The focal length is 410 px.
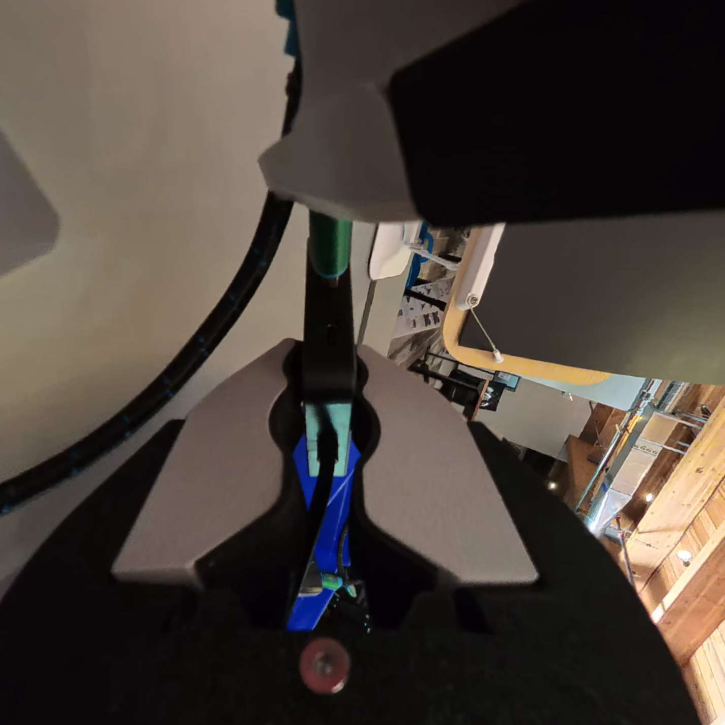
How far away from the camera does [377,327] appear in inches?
24.74

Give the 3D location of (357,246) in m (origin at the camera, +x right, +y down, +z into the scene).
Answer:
(-0.008, -0.126, 0.458)

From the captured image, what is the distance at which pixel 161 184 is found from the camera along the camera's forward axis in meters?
0.199

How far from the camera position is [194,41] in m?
0.193

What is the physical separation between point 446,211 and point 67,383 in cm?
20.4

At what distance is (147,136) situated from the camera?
18.4 cm

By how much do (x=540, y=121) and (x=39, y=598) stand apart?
0.271 feet

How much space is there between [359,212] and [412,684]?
61 millimetres

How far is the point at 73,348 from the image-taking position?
0.180 meters

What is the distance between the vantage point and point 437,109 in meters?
0.041

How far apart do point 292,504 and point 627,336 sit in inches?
21.39

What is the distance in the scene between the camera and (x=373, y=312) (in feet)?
1.933

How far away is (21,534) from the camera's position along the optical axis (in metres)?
0.182

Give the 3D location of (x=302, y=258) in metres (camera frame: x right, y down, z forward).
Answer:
(-0.053, -0.088, 0.351)

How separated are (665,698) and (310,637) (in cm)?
4.4

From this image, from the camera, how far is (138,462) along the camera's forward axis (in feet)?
0.251

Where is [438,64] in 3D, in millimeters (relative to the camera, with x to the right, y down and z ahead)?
(7, -27, 39)
